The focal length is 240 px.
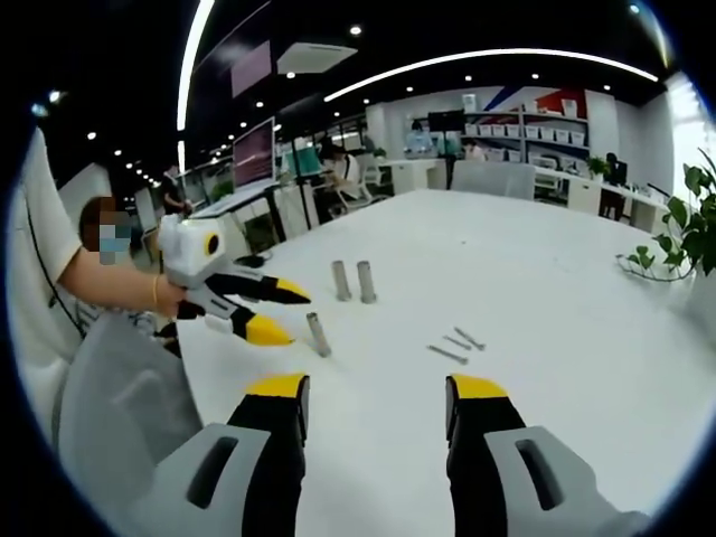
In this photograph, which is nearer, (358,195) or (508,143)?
(358,195)

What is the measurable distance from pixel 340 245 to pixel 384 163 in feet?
11.871

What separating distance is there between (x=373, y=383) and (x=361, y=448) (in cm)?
7.7

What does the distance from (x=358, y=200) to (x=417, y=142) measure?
3.001 meters

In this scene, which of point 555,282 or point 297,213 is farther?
point 297,213

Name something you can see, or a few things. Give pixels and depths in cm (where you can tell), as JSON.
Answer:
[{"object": "cotter pins", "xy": [460, 344], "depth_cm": 26.5}, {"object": "person", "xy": [106, 241]}]

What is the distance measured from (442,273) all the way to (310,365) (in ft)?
0.901

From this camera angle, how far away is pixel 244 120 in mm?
3967

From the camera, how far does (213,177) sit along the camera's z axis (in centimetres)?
422.8

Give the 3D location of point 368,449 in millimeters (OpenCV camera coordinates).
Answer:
(-1, 156, 168)

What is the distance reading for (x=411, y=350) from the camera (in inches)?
10.63

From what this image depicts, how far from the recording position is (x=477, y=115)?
417.5cm

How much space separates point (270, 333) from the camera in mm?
212

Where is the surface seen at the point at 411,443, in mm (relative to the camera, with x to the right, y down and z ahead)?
(37, 151, 168)

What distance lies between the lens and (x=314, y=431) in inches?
7.40

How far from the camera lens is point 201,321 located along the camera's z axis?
37.3 centimetres

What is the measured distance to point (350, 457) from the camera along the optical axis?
0.532 feet

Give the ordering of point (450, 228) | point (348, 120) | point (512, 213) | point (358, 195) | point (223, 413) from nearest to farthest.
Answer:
point (223, 413)
point (450, 228)
point (512, 213)
point (358, 195)
point (348, 120)
